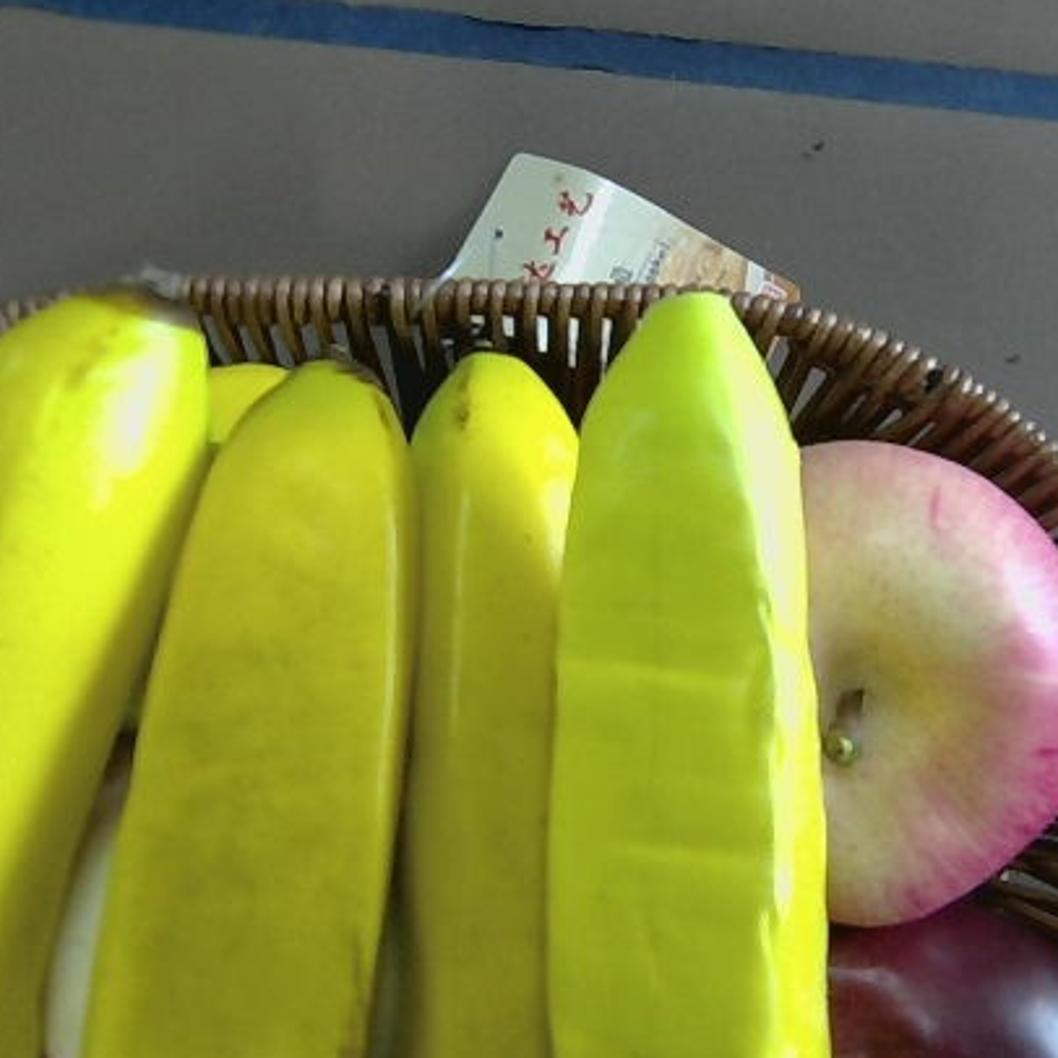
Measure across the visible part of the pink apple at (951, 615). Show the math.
Real span ≈ 7.0 cm
Opposite edges: (941, 460), (970, 889)
Span in the image = √((970 - 941)² + (889 - 460)²) = 430 px
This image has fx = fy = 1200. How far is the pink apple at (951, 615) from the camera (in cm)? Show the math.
Distance = focal length · real span / span in the image = 1200 · 7.0 / 430 = 19.5 cm
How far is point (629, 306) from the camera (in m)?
0.227
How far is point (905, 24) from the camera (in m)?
0.273
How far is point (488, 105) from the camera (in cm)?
27.4
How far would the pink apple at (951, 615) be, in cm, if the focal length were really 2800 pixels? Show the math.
Distance = focal length · real span / span in the image = 2800 · 7.0 / 430 = 45.6 cm
